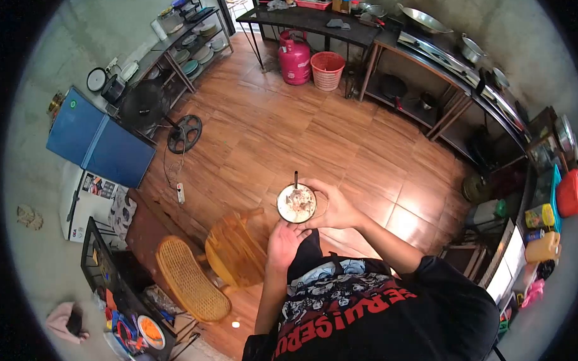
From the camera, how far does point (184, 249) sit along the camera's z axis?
877 mm

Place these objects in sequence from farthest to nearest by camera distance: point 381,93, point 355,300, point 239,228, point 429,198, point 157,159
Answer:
point 157,159 → point 381,93 → point 429,198 → point 239,228 → point 355,300

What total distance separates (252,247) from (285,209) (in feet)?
2.613

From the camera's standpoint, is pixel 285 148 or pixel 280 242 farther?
pixel 285 148

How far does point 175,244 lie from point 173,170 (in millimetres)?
1210

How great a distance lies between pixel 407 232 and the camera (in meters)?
1.369

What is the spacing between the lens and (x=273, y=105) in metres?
1.856

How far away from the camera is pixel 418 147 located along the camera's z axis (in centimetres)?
152.9

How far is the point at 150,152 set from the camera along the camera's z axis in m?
1.746

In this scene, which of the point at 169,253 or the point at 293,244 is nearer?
the point at 293,244

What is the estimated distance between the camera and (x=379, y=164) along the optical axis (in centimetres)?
154.8

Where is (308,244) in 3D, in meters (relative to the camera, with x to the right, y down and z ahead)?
(0.083, 0.275, 0.797)

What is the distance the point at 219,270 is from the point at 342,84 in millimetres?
1921

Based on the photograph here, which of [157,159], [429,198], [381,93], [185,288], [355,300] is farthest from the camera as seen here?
[157,159]

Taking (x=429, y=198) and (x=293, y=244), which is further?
(x=429, y=198)

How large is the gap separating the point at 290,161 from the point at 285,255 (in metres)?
1.238

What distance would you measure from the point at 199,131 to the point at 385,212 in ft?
6.404

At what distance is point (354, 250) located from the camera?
4.591 feet

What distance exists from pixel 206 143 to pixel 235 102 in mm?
537

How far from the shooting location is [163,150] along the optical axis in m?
1.849

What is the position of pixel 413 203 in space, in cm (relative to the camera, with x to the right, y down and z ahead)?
(107.1, 20.2, 142.0)

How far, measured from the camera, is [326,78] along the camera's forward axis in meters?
1.578

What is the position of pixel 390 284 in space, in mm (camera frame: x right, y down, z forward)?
(170, 179, 262)
